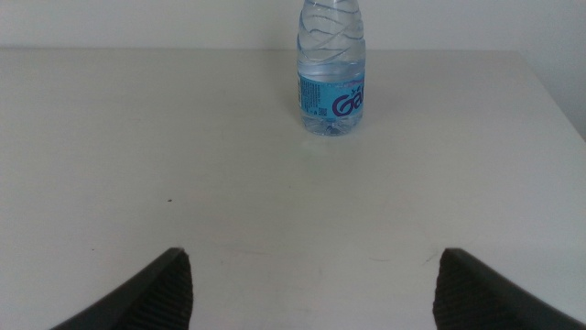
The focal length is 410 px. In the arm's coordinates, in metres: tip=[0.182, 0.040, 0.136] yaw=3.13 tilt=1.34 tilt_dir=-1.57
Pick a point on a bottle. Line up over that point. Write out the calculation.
Bottle: pixel (330, 37)
Where the gripper would land: below the image
Offset right in the image ≈ 0.026 m
Offset up in the image ≈ 0.295 m
Image right, in the arm's axes = (cos(yaw), sin(yaw)) = (cos(3.13), sin(3.13)) = (-1.000, 0.012)
Image up, in the arm's axes = (-sin(yaw), cos(yaw)) = (-0.012, -1.000)
Move = offset right * image right + offset up * image up = 0.026 * (-1.000, 0.012) + 0.295 * (-0.012, -1.000) = (-0.030, -0.295) m
New position = tip + move = (0.182, 0.040) + (-0.030, -0.295) = (0.152, -0.255) m
Distance to move = sqrt((-0.030)^2 + (-0.295)^2) = 0.297 m
Lined up before the move (within 0.02 m)? 0.297 >= 0.02, so no
